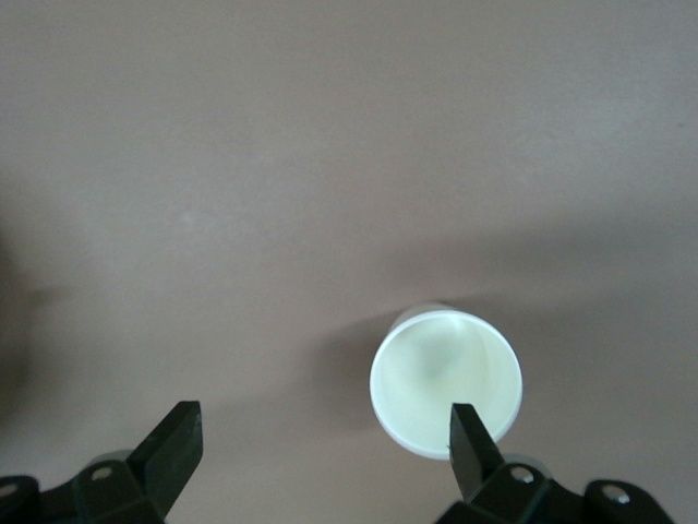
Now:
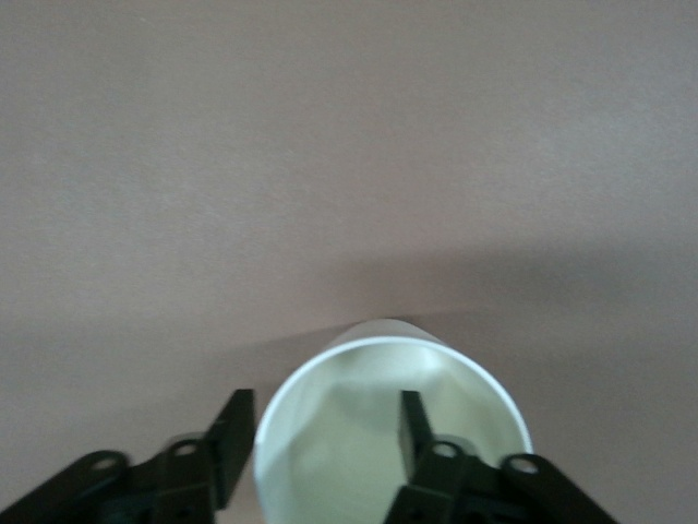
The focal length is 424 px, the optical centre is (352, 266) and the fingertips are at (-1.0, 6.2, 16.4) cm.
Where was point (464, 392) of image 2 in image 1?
[481, 349]
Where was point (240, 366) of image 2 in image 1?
[327, 350]
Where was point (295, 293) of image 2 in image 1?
[359, 289]
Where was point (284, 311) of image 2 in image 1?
[353, 304]
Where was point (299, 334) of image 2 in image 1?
[365, 320]
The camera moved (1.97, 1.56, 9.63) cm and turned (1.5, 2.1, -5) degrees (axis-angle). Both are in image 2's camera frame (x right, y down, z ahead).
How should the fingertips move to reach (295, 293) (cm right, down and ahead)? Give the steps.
Match in image 1: (359, 289)
Lens distortion: small
Corrected for the turn = (359, 289) rotated by (-1.5, -2.1, 5) degrees = (341, 300)
Disparity in x = 341 - 295 = 46 px
Pixels from centre = 341 - 352 = -11 px
Depth = (focal length · move right - pixels from centre · move ahead) / disparity = (424 · 1.97 - (-11) · 9.63) / 46 = (835.28 - (-105.93)) / 46 = 941.21 / 46 = 20.5 cm
Right of the camera = (x - centre x) · depth / focal length = (295 - 352) · 20.5 / 424 = -2.8 cm
Down from the camera = (y - centre y) · depth / focal length = (293 - 266) · 20.5 / 424 = 1.3 cm
Offset = (right, down, depth) - fingertips = (-2.8, 1.3, 20.5) - (-1.0, 6.2, 16.4) = (-1.8, -4.9, 4.1) cm
Between the fingers? no
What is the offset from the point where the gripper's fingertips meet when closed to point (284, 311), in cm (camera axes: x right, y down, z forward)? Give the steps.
Match in image 1: (353, 304)
Lens distortion: small
Corrected for the turn = (353, 304) rotated by (-1.5, -2.1, 5) degrees = (334, 315)
Disparity in x = 334 - 284 = 50 px
Pixels from centre = 334 - 352 = -18 px
Depth = (focal length · move right - pixels from centre · move ahead) / disparity = (424 · 1.97 - (-18) · 9.63) / 50 = (835.28 - (-173.34)) / 50 = 1008.62 / 50 = 20.2 cm
Right of the camera = (x - centre x) · depth / focal length = (284 - 352) · 20.2 / 424 = -3.2 cm
Down from the camera = (y - centre y) · depth / focal length = (311 - 266) · 20.2 / 424 = 2.1 cm
Offset = (right, down, depth) - fingertips = (-3.2, 2.1, 20.2) - (-1.0, 6.2, 16.4) = (-2.2, -4.1, 3.8) cm
Between the fingers? no
